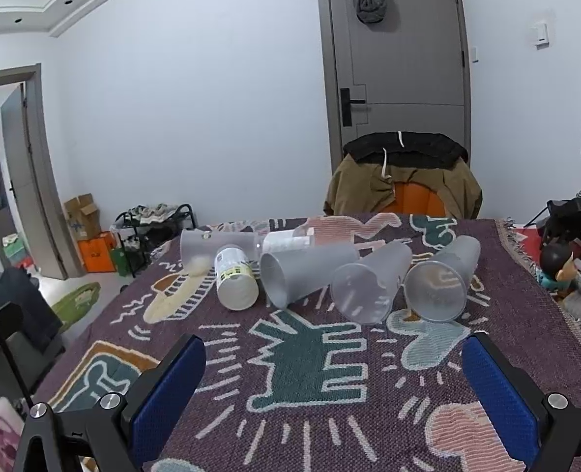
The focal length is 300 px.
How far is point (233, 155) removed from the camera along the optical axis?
1951 millimetres

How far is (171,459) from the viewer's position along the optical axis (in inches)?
8.98

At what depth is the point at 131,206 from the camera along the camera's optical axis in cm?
226.3

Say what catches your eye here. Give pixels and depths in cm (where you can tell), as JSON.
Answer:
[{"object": "white labelled bottle", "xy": [235, 277], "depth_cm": 43.9}, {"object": "patterned cloth", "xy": [319, 368], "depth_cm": 32.9}, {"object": "clear bottle", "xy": [287, 241]}]

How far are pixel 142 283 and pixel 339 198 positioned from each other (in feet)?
2.789

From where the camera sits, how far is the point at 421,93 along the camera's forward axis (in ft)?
5.143

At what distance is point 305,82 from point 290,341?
5.538 feet

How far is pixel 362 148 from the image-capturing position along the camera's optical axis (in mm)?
1172

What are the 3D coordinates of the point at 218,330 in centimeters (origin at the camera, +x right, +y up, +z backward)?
(-10.8, -13.5, -41.9)

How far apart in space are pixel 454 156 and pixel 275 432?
1090 mm

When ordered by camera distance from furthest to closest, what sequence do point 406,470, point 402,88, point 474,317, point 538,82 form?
1. point 402,88
2. point 538,82
3. point 474,317
4. point 406,470

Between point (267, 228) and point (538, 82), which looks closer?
point (267, 228)

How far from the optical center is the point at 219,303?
0.483 m

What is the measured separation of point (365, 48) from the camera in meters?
1.522

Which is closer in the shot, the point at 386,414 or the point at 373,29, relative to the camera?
the point at 386,414

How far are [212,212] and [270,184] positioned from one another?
49.3 centimetres

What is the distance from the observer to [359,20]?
4.755 feet

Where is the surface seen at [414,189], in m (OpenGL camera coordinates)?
(0.486, 0.189, -1.123)
